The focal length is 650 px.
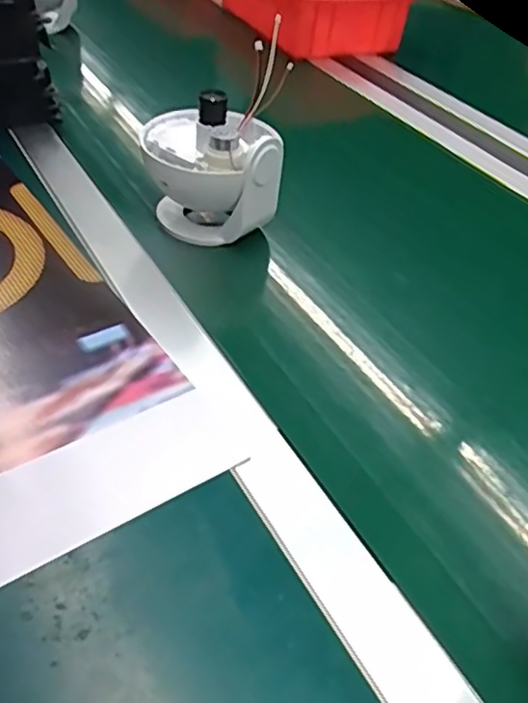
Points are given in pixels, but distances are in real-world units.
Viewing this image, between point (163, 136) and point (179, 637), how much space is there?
1.347 feet

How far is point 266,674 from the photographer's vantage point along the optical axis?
0.298m

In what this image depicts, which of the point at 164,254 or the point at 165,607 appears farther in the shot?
the point at 164,254

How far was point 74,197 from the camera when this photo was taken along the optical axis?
0.597 meters

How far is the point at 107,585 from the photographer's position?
0.325 m

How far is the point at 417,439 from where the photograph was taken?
0.419 meters

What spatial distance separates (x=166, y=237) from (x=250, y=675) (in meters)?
0.387

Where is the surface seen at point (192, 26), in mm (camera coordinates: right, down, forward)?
(-126, -569, 1121)

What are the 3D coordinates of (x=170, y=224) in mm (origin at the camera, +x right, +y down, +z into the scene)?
(-84, -113, 577)

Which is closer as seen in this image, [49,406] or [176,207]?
[49,406]

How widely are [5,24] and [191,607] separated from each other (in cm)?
57.1

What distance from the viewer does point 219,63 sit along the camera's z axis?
1.119 m

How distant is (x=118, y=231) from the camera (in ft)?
1.878

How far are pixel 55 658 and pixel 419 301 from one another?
375 mm

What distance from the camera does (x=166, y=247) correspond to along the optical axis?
57.1 centimetres

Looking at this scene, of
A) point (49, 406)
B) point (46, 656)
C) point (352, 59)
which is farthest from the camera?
point (352, 59)

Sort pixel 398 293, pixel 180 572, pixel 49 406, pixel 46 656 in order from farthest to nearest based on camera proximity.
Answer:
pixel 398 293, pixel 49 406, pixel 180 572, pixel 46 656

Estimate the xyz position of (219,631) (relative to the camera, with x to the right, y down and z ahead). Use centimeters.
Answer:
(-2.1, 13.3, 31.2)

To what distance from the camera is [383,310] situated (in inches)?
20.56

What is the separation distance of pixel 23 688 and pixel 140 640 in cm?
5.2

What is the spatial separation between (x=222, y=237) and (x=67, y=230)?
0.129 m

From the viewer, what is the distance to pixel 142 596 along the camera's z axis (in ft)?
1.056

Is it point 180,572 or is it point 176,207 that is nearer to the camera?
point 180,572
